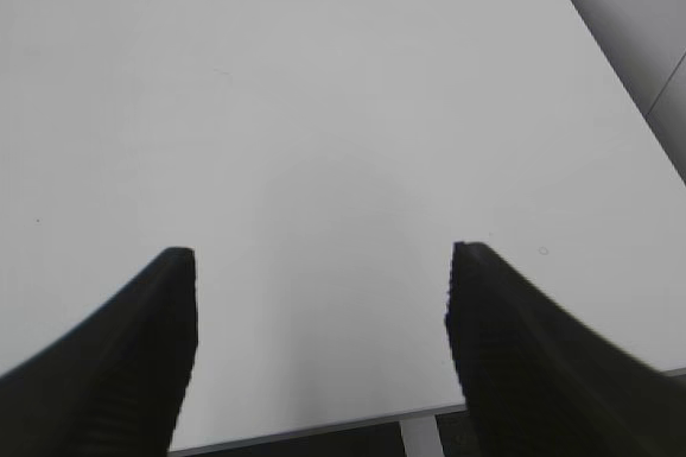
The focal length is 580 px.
Q: Looking at the image, how far left or right of the fingertips is the white table leg at pixel 423,446?
A: Should be 5.6 centimeters right.
Q: by how far is the white table leg at pixel 423,446 above or below the gripper axis in the wrist cam image
A: 20.1 centimeters down in the tool frame.
Q: Camera-to-white table leg at pixel 423,446 range?
A: Somewhere near 32.3 centimeters.
